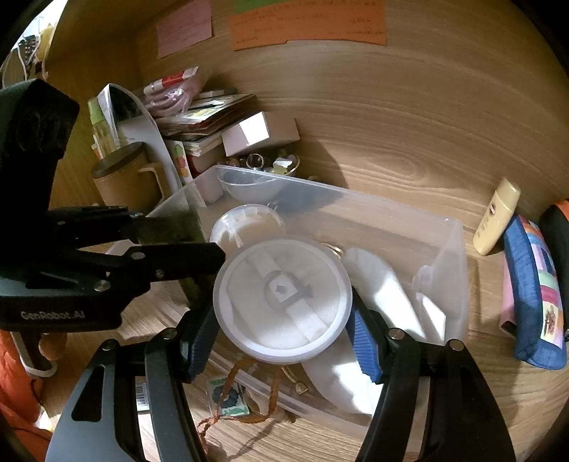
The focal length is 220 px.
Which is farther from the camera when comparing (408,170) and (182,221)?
(408,170)

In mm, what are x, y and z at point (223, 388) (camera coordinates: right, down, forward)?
(-42, 109, 127)

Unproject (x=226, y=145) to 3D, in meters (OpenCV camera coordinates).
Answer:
(-0.068, -0.115, 0.255)

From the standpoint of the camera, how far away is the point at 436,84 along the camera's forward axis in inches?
5.79

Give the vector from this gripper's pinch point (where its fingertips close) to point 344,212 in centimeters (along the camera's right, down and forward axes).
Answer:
(5.5, -5.8, 6.0)

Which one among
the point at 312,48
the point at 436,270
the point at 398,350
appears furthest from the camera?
the point at 312,48

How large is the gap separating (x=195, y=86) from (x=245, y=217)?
0.208m

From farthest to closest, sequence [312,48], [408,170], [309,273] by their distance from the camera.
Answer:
[408,170] > [312,48] > [309,273]

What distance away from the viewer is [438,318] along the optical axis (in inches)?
3.62

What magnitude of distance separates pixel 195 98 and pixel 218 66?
76 millimetres

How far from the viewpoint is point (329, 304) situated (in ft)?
0.301

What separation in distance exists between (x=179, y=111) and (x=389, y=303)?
29.8 centimetres

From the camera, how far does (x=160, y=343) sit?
0.221 feet

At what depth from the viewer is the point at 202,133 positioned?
8.88 inches

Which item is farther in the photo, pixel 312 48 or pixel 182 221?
pixel 312 48

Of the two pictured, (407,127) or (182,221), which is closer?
(182,221)

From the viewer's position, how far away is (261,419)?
0.115 meters

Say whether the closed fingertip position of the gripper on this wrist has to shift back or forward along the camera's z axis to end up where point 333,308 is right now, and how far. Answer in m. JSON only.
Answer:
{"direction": "back", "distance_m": 0.039}

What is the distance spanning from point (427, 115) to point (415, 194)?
4.18 inches

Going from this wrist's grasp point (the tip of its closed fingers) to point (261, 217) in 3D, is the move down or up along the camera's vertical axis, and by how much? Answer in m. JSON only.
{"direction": "up", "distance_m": 0.052}

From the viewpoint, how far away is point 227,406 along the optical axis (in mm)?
117

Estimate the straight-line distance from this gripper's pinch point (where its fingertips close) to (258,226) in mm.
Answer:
61

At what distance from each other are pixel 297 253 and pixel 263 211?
2.98 inches

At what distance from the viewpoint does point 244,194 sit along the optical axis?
246 mm

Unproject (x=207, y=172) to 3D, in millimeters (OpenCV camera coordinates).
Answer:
(-81, -71, 229)

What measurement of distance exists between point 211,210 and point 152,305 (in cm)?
12.9

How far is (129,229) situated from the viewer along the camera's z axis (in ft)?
0.404
